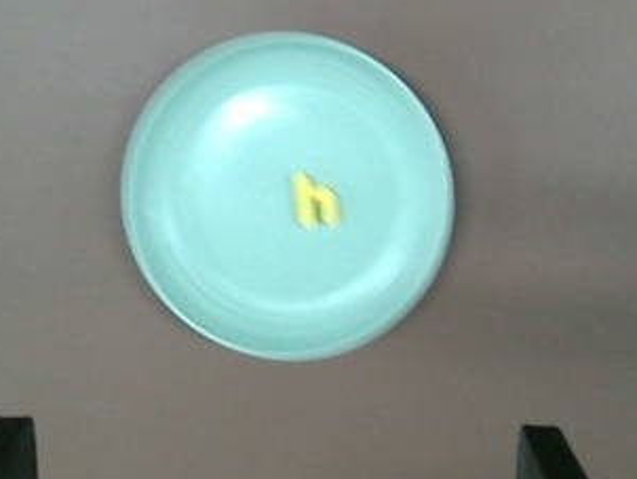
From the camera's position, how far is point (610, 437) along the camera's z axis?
21.59 inches

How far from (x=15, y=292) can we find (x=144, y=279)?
86mm

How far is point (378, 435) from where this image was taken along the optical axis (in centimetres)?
55.3

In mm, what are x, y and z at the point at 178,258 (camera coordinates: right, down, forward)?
(-89, 11, 526)

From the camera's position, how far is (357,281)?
527 mm

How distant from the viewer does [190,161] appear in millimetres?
518

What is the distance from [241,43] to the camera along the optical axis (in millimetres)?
483

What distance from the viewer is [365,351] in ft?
1.781

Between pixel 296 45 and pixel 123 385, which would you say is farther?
pixel 123 385

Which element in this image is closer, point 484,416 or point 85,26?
point 85,26

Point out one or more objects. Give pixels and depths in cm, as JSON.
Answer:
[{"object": "green plate", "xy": [176, 252], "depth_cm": 52.5}]

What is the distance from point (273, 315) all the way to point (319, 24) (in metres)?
0.187

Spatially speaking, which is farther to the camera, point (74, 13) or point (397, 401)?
point (397, 401)

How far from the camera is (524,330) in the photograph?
53.7 centimetres

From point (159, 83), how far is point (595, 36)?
27.8 cm

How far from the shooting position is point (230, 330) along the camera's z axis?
523 millimetres

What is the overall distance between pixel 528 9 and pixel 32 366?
1.300 feet

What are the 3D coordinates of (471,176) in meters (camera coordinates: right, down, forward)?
(0.098, -0.041, 0.520)
